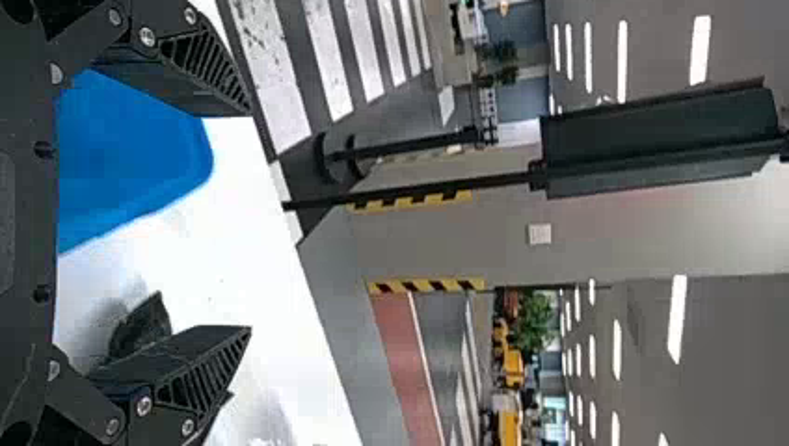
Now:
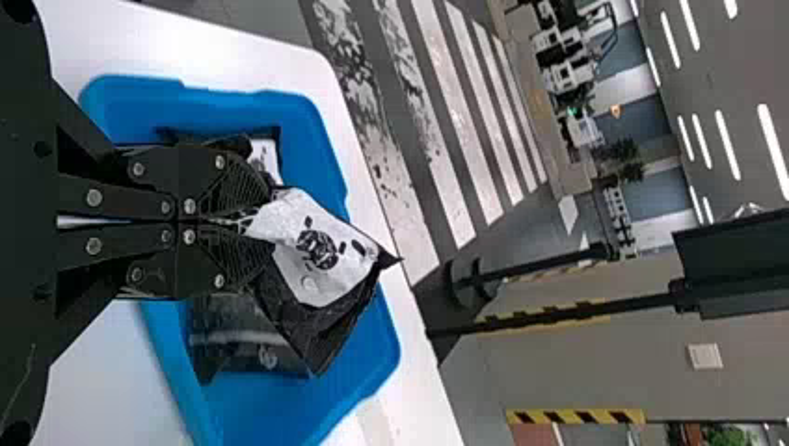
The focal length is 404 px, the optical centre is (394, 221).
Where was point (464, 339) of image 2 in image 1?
[334, 211]
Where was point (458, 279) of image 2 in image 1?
[330, 153]
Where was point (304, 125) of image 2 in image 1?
out of view
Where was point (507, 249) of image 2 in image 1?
[383, 130]
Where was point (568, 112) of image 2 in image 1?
[460, 0]
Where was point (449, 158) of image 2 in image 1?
[331, 18]
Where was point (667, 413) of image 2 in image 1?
[504, 279]
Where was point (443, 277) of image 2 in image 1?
[314, 149]
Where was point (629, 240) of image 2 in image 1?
[493, 140]
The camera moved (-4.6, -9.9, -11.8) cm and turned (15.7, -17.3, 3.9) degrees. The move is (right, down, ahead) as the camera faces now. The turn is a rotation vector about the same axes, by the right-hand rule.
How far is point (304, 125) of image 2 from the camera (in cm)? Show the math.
Same point in image 1: out of view, so can't triangulate
Depth ≈ 44.8 cm
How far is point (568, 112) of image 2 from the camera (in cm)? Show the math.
Same point in image 1: (460, 0)
Lens distortion: small
With the camera's turn undone = (460, 0) rotated by (-15.7, 17.3, -3.9) degrees = (570, 108)
Shift in y = 108 - 112 = -4 px, too small to triangulate
Depth ≈ 866.6 cm
